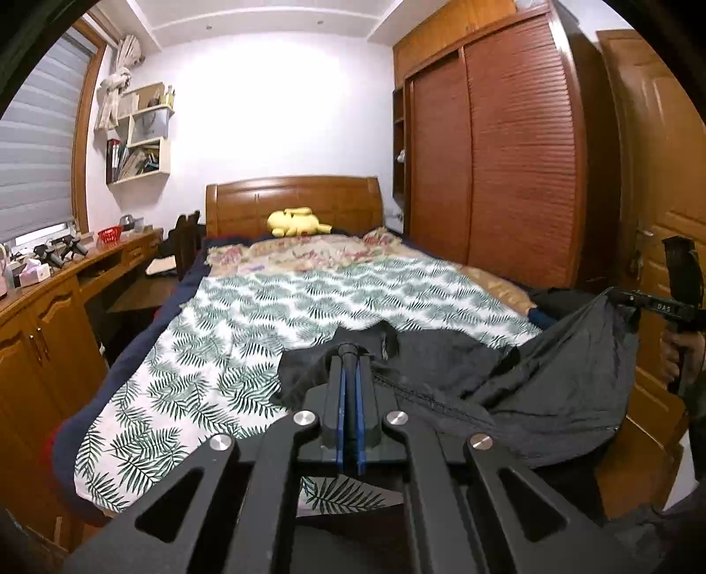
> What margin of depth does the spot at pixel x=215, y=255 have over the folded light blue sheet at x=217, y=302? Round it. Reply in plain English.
There isn't a folded light blue sheet in this view.
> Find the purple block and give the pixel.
This photo doesn't show any purple block.
